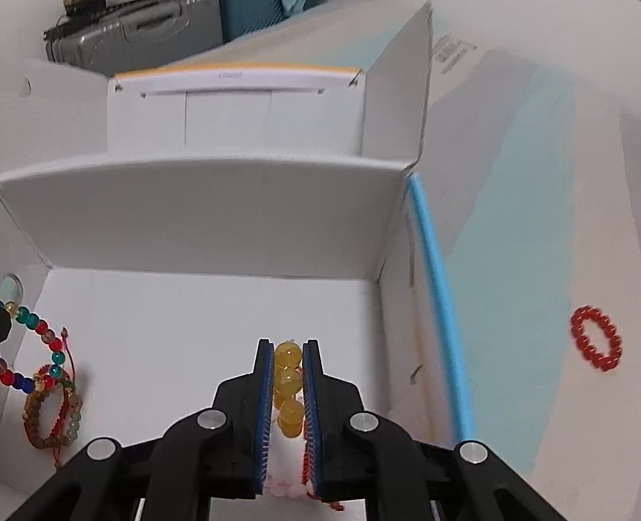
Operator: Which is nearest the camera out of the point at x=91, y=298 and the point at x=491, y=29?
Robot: point at x=91, y=298
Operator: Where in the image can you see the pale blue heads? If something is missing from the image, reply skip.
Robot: skip
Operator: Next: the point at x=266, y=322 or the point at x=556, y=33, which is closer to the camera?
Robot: point at x=266, y=322
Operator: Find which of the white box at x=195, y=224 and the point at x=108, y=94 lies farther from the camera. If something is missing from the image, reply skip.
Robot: point at x=108, y=94
